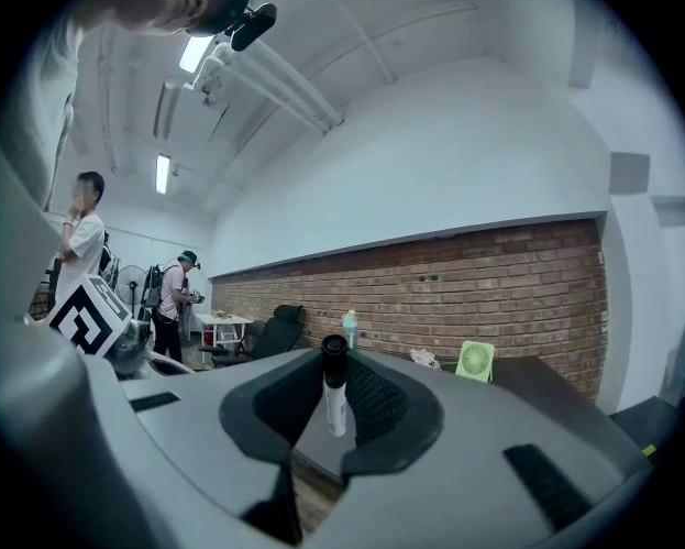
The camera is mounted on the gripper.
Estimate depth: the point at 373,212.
3.4 ft.
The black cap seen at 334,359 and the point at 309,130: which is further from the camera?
The point at 309,130.
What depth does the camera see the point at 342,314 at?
4.0 ft.
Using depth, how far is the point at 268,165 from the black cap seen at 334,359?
9.7 ft.
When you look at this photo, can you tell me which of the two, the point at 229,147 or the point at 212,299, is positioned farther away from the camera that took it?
The point at 212,299.
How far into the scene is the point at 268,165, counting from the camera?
7.2 ft.
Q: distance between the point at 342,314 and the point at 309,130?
7.3 ft.
